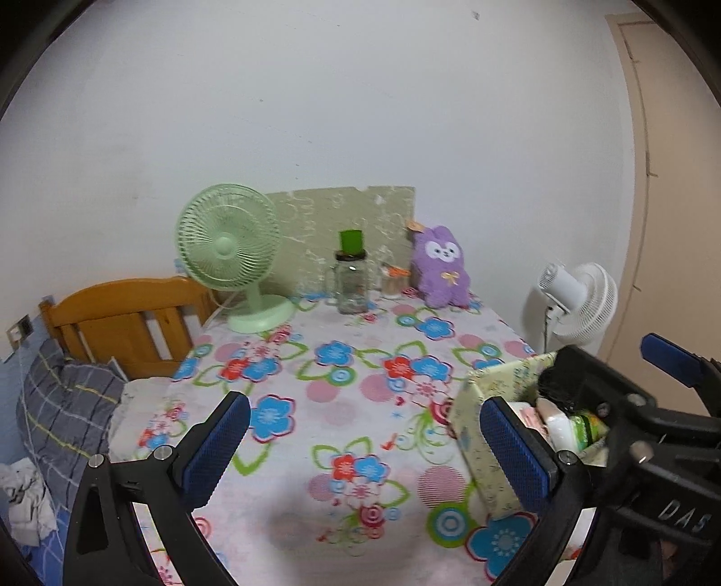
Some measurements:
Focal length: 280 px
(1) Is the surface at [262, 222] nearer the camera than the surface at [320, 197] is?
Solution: yes
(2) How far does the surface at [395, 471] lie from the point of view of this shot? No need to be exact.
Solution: 289 mm
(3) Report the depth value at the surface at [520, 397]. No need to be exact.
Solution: 322 mm
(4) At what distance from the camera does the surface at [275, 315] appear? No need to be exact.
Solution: 615 mm
